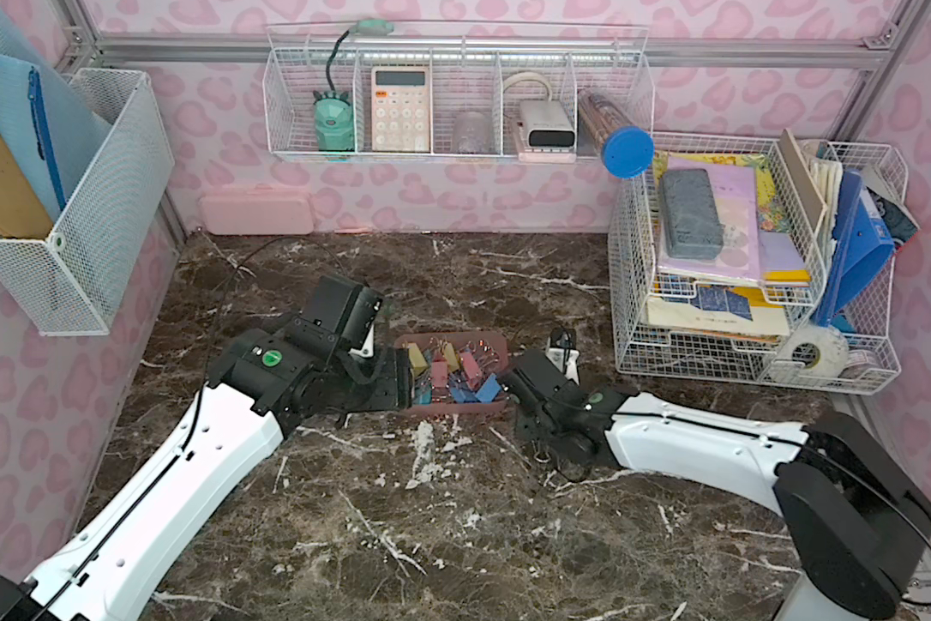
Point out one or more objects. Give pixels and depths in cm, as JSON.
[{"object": "white tape roll", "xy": [834, 355], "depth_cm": 97.2}, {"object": "white calculator", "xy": [400, 95], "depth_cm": 96.6}, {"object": "blue folder upright", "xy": [861, 244], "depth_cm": 92.1}, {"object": "pink box lid", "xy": [222, 213], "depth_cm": 120.5}, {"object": "blue pen", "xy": [38, 102], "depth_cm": 66.2}, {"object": "white wire desk organizer", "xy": [746, 259], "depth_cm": 88.4}]
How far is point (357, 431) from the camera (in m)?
0.971
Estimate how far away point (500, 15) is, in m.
0.950
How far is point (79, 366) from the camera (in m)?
0.967
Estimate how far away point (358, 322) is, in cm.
58.9
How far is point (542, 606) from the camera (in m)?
0.811
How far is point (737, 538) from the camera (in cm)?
86.3
